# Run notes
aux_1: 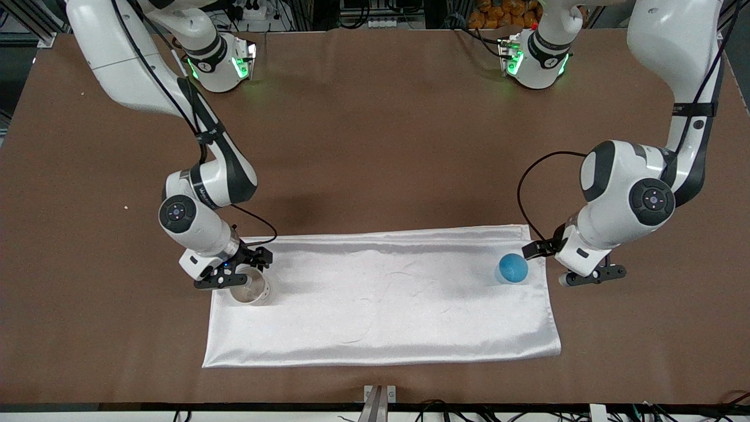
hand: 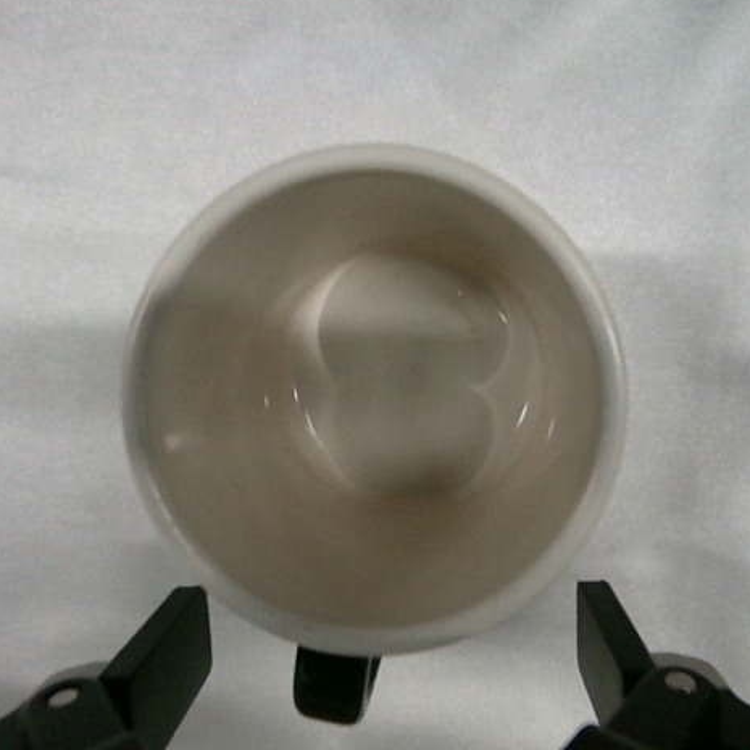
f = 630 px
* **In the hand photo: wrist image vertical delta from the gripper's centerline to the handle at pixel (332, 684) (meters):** down 0.01
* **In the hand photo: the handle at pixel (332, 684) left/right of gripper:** left
